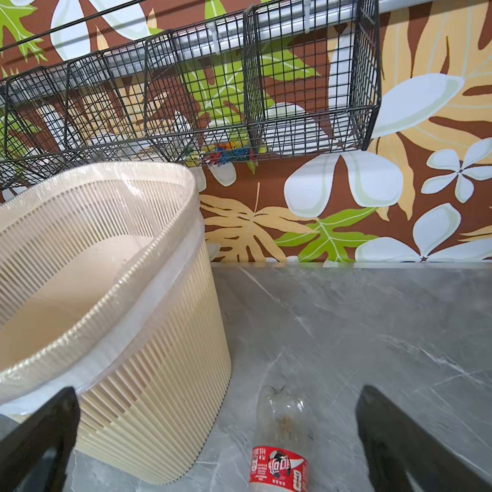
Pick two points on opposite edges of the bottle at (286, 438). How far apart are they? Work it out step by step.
True span ≈ 6.7 cm
Edges: (254, 438), (309, 439)
Span in the image = √((309 - 254)² + (439 - 438)²) = 55 px
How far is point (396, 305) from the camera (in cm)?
44.9
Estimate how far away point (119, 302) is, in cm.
17.4
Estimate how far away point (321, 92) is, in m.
0.39
